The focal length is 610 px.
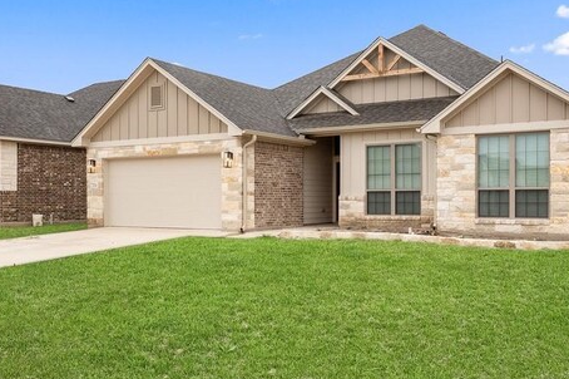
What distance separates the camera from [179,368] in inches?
268

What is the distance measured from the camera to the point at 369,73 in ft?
63.1

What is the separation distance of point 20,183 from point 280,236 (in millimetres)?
12953

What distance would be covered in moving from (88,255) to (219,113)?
607 centimetres

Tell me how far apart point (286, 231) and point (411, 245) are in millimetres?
3778

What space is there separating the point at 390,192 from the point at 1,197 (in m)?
14.4

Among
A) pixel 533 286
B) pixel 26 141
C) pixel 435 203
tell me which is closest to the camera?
pixel 533 286

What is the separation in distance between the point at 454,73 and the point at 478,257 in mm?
9508

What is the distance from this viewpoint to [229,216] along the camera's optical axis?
17740 mm

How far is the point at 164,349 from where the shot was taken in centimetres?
738

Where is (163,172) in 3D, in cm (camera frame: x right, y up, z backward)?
(-387, 56, -1992)

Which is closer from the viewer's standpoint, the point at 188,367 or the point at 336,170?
the point at 188,367

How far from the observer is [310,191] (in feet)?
66.7

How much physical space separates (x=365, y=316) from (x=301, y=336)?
1.02 m

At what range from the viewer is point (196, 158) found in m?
19.0

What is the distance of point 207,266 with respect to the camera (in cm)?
1129

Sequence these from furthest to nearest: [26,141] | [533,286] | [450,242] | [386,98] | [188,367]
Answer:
[26,141] → [386,98] → [450,242] → [533,286] → [188,367]

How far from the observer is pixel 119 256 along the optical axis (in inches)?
515

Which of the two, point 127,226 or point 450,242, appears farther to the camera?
point 127,226

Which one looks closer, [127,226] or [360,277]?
[360,277]

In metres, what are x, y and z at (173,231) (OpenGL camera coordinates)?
(-3.28, -1.24, -18.48)

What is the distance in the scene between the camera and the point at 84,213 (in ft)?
84.4

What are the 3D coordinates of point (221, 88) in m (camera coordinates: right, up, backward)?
(-2.08, 3.34, -20.17)
